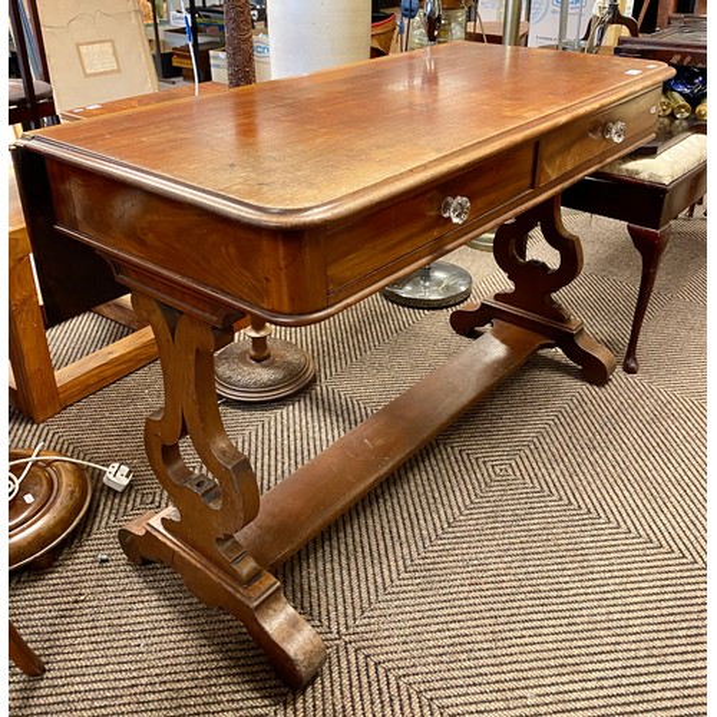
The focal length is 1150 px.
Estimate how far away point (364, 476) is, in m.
2.29
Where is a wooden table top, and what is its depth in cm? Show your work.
Location: (347, 128)
Edges: (46, 154), (661, 72)
Span in the image = √((661 - 46)² + (154 - 72)²) = 620 px
True span ≈ 100.4 cm
Depth = focal length × true span / span in the image = 1150 × 100.4 / 620 = 186.2 cm
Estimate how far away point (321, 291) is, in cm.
164.5
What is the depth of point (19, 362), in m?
2.54
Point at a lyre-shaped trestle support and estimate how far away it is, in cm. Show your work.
Location: (211, 499)
Edges: (145, 296), (291, 686)
Span in the image = √((291 - 145)² + (686 - 296)²) = 416 px
True span ≈ 72.1 cm
Depth = focal length × true span / span in the image = 1150 × 72.1 / 416 = 199.3 cm
